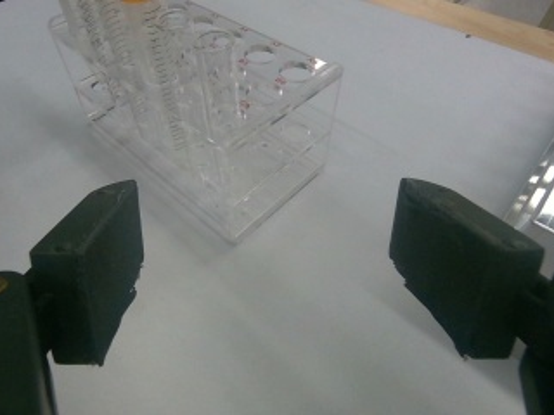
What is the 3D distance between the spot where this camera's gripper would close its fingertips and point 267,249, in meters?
0.094

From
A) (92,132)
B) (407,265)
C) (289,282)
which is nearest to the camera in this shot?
(407,265)

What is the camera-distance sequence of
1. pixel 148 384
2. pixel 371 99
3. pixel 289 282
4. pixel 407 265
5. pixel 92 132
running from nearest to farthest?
pixel 407 265
pixel 148 384
pixel 289 282
pixel 92 132
pixel 371 99

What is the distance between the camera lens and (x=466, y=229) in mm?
80

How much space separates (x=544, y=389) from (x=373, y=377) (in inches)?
4.36

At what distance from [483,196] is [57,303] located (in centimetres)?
23.6

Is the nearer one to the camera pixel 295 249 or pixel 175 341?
pixel 175 341

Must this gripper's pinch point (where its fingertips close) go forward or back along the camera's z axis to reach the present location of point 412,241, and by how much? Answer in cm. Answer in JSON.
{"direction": "back", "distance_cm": 1.8}

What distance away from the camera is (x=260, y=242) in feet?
0.682

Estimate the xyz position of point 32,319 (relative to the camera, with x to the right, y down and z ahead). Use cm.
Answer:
(-3.9, 1.8, 5.7)

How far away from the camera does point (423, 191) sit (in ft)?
0.313

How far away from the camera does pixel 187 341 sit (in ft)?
0.565

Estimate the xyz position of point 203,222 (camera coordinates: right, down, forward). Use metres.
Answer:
(-0.043, 0.008, 0.214)

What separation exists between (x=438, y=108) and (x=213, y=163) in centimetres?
19.3

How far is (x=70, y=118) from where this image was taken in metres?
0.264

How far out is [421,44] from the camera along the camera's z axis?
34.0 centimetres

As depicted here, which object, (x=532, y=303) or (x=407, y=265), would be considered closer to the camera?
(x=532, y=303)

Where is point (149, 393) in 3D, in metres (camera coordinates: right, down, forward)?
(-0.055, 0.080, 0.157)

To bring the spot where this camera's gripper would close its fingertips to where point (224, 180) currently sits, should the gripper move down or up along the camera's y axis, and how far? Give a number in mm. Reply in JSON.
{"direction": "up", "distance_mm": 19}

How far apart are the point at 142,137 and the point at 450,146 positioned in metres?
0.200

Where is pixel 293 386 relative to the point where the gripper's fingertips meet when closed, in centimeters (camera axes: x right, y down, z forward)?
(0.9, 7.1, 5.1)

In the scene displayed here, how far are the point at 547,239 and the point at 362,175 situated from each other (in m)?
0.119

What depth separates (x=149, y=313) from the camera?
179 mm

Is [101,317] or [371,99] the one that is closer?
[101,317]

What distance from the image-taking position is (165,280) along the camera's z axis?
0.624ft

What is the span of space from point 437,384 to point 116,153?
0.224 m

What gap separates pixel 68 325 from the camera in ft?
0.227
